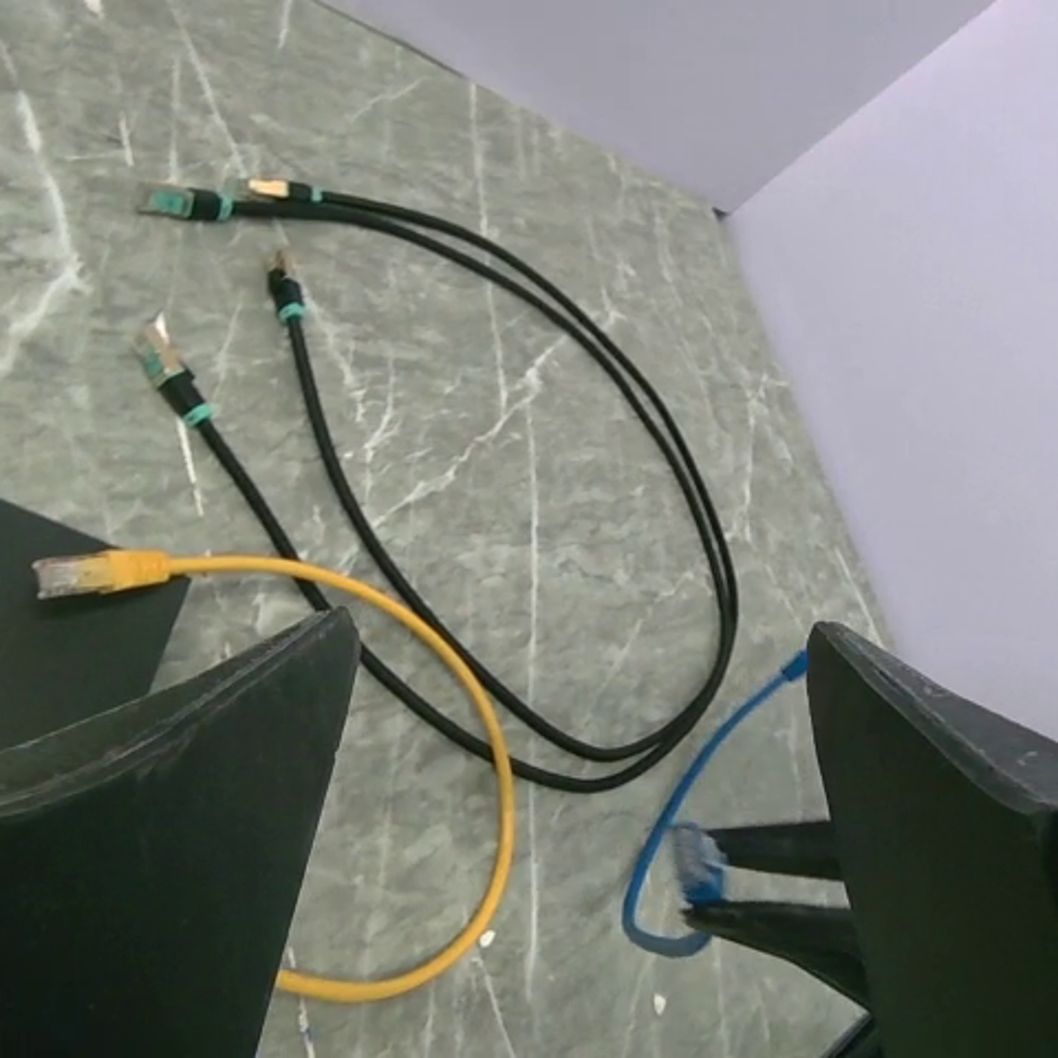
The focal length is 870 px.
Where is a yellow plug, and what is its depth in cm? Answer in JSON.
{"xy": [109, 571], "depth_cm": 27.7}
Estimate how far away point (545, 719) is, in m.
0.440
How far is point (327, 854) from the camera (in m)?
0.332
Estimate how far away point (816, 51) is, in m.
0.747
